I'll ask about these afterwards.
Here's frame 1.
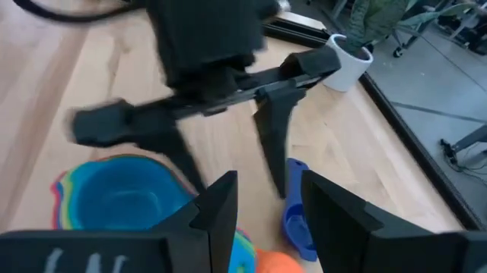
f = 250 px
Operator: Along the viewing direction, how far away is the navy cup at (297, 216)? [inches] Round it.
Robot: 10 in
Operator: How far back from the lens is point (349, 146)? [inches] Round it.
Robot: 15 in
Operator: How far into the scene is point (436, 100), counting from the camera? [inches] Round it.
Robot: 107 in
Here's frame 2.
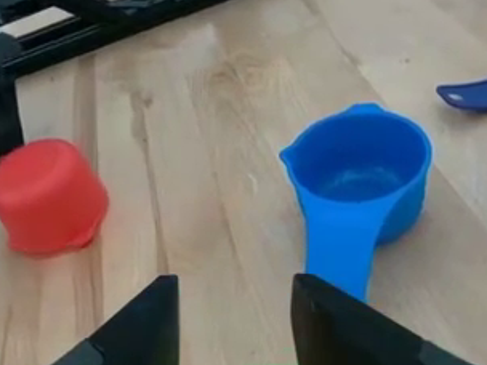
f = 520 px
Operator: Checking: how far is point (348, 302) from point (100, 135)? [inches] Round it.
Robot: 16 in
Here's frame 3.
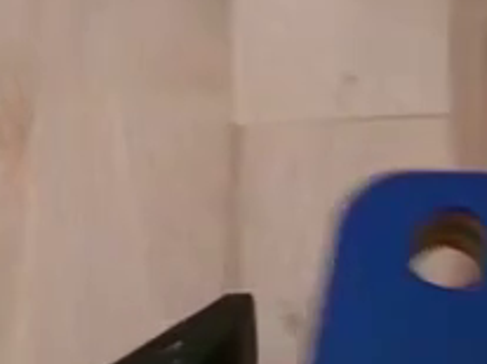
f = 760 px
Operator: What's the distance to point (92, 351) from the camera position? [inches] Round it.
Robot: 6 in
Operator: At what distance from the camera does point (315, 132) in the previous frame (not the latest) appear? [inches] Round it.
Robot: 13 in
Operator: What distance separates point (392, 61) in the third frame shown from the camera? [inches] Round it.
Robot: 6 in
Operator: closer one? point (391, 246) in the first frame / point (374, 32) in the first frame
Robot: Point (391, 246) in the first frame
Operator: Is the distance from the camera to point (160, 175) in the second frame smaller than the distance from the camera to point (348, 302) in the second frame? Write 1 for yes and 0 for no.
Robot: 0
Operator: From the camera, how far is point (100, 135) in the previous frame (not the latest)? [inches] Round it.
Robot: 19 in
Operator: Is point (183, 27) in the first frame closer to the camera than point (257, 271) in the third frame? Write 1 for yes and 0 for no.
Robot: 1
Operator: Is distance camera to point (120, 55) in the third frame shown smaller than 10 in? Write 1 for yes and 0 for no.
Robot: 1
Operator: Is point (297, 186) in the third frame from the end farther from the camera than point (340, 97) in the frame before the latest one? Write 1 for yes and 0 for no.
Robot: 0
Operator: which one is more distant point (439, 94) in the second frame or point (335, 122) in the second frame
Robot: Point (439, 94) in the second frame
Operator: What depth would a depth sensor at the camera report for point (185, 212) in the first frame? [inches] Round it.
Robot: 3 in
